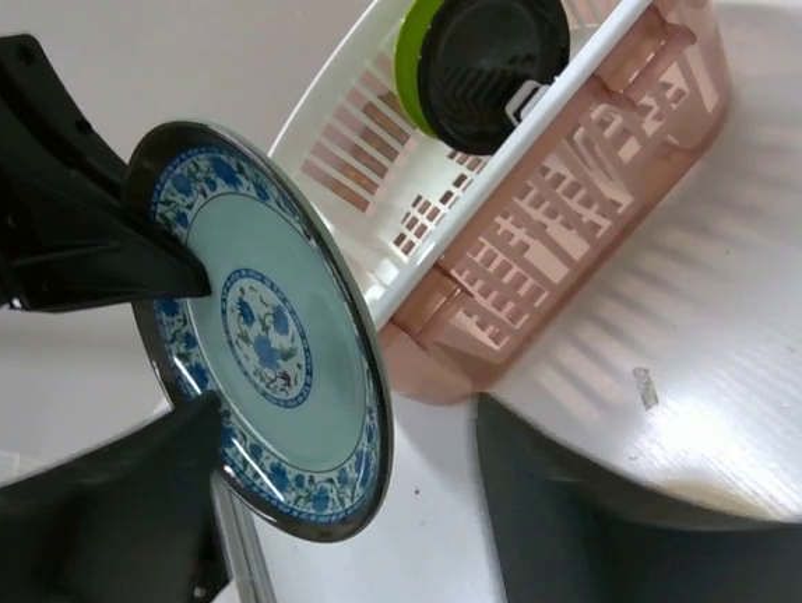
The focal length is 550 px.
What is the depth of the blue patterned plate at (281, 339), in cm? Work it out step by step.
True span ~ 14.1 cm
Edge pixels: (166, 125), (350, 535)
Span in the image = sqrt((350 - 166)**2 + (535 - 125)**2) = 449 px
Distance from the camera = focal length * true span / span in the image = 550 * 14.1 / 449 = 17.3 cm
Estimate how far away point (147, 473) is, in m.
0.09
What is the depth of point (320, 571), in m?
0.51
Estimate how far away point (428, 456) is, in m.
0.48
